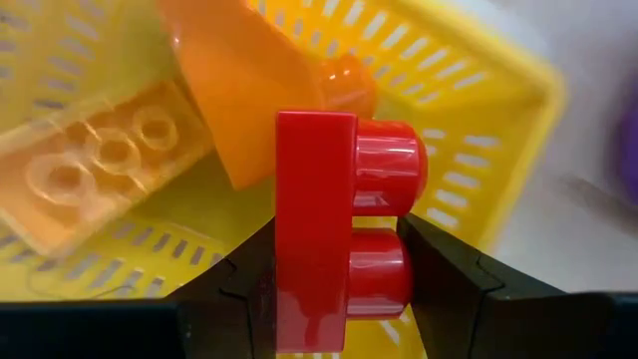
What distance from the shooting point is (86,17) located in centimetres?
12.1

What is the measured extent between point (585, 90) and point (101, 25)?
0.701ft

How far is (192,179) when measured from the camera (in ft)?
0.450

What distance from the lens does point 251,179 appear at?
4.16 inches

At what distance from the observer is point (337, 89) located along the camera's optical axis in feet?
0.366

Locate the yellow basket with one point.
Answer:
(478, 81)

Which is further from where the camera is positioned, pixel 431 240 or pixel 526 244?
pixel 526 244

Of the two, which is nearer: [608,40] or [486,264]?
[486,264]

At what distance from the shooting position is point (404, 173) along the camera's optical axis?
0.083m

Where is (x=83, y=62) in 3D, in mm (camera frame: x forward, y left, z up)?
(123, 89, 44)

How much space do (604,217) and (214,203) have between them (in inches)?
7.65

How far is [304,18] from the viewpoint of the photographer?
0.132 m

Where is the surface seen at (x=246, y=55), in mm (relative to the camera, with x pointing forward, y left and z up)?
(99, 21, 37)

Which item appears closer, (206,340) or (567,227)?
(206,340)

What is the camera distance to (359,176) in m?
0.082

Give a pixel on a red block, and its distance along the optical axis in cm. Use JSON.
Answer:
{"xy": [339, 229], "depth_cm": 7.8}

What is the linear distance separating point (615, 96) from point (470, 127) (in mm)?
80

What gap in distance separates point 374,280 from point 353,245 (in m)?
0.010

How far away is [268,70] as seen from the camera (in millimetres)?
101
